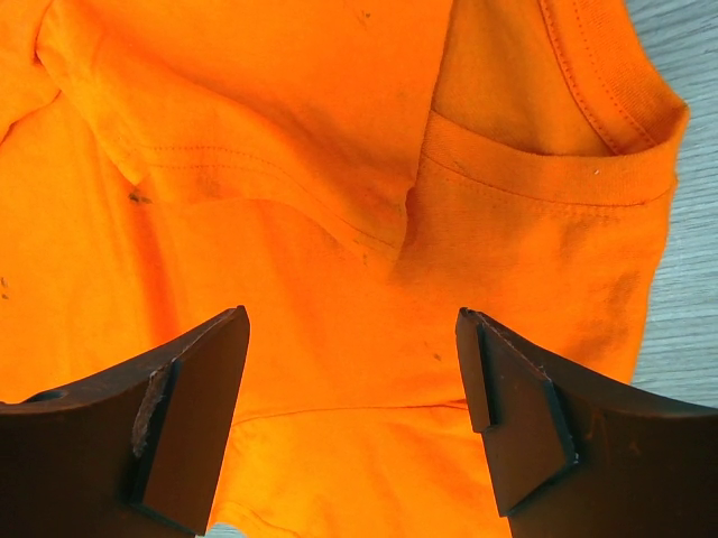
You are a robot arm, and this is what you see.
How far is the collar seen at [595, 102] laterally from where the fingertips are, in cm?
Best guess: 8.1 centimeters right.
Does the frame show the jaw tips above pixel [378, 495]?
Yes.
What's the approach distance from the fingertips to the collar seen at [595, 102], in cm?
Looks like 5.4 centimeters.
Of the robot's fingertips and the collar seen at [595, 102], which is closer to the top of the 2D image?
The collar seen at [595, 102] is closer to the top edge than the robot's fingertips.
